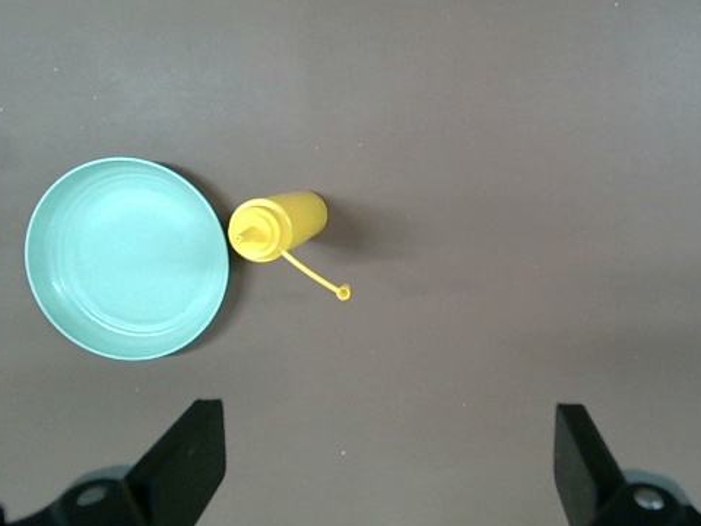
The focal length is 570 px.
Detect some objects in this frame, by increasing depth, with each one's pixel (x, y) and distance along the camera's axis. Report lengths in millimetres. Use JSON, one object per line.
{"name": "yellow squeeze bottle", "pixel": [262, 230], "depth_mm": 407}
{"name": "turquoise plate", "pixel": [124, 257], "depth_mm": 561}

